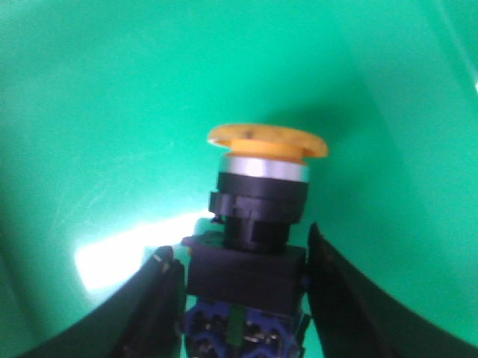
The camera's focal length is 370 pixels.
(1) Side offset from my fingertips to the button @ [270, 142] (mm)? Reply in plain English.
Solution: I'd say 7 millimeters to the right.
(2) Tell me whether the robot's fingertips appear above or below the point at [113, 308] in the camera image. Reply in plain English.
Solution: The robot's fingertips appear above the point at [113, 308] in the camera image.
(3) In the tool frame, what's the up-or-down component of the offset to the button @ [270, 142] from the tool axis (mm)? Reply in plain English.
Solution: Nudge it 41 millimeters up.
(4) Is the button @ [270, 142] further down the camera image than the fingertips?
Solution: No.
